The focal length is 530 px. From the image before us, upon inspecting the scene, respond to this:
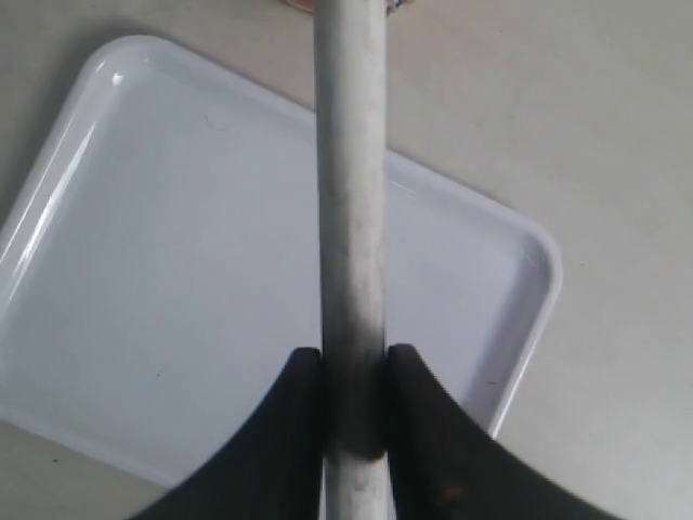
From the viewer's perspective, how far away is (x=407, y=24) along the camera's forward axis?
28.1 centimetres

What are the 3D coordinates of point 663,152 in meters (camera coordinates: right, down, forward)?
(0.173, -0.047, 0.294)

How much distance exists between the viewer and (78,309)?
26.3cm

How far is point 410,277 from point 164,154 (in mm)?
140

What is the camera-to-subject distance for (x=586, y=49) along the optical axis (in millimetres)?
290

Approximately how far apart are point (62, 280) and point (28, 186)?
0.047m

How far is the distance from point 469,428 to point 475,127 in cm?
22.6

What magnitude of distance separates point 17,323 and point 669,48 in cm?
36.8

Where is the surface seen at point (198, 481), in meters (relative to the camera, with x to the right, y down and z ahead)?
(-0.019, 0.031, 0.070)

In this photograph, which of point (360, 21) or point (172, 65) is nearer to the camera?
point (360, 21)

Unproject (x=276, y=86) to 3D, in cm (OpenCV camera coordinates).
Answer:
(-3.5, -7.9, 27.5)

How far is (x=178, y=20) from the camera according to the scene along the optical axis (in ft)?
0.888

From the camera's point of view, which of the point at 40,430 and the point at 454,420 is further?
the point at 40,430

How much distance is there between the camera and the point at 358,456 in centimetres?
10.3

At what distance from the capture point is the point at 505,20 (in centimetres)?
28.6

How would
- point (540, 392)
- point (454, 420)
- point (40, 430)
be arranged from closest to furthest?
point (454, 420) → point (40, 430) → point (540, 392)

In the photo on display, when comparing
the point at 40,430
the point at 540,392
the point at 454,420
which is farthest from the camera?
the point at 540,392

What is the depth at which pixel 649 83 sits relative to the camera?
11.56 inches

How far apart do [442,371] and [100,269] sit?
0.180 m

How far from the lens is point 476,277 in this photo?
0.280 meters

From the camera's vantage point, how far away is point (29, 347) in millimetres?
262

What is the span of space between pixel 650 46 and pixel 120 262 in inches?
11.89
